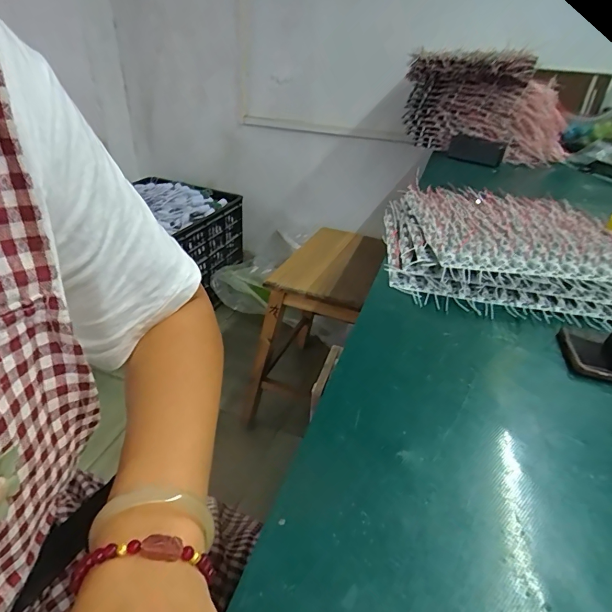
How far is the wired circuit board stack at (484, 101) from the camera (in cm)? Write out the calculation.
Edges: (403, 116), (564, 117)
Actual size ~ 41.4 cm
Apparent size = sqrt((564 - 403)**2 + (117 - 116)**2) = 161 px
Focal length ~ 420 px
Distance = focal length * actual size / apparent size = 420 * 41.4 / 161 = 108.0 cm
